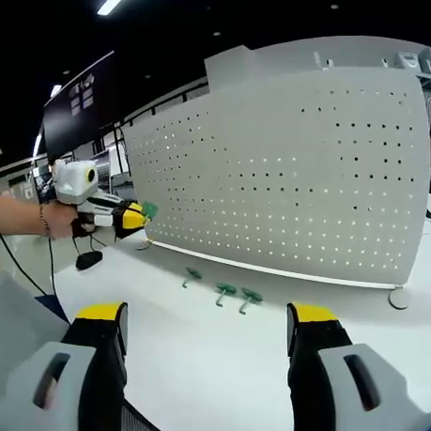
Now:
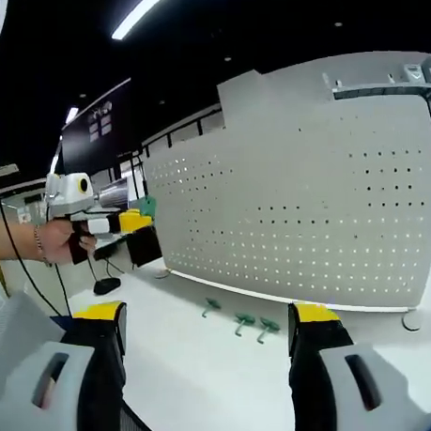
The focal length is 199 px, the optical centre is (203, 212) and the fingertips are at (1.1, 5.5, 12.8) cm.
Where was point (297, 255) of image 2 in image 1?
[279, 224]
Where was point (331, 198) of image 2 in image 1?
[317, 168]
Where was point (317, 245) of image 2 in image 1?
[301, 214]
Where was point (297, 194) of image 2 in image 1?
[281, 162]
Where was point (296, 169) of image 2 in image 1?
[280, 136]
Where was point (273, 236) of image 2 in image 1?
[255, 203]
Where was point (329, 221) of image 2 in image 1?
[313, 189]
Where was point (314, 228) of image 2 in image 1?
[297, 196]
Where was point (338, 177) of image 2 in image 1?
[324, 146]
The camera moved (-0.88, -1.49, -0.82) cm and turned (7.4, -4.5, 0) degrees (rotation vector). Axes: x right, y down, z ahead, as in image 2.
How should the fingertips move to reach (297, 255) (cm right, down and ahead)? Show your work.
Match in image 1: (279, 224)
Lens distortion: too large to triangulate
Estimated depth: about 33.9 cm
Right of the camera: about 17.6 cm
Down from the camera: about 8.2 cm
Offset = (right, down, depth) - fingertips = (17.6, 8.2, 33.9) - (1.1, 5.5, 12.8) = (16.5, 2.7, 21.1) cm
Is that point where the fingertips would close? no
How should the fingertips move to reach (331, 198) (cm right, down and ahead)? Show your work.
Match in image 1: (317, 168)
Lens distortion: too large to triangulate
Estimated depth: about 27.5 cm
Right of the camera: about 20.9 cm
Down from the camera: about -2.2 cm
Offset = (right, down, depth) - fingertips = (20.9, -2.2, 27.5) - (1.1, 5.5, 12.8) = (19.8, -7.7, 14.7) cm
Is that point where the fingertips would close? no
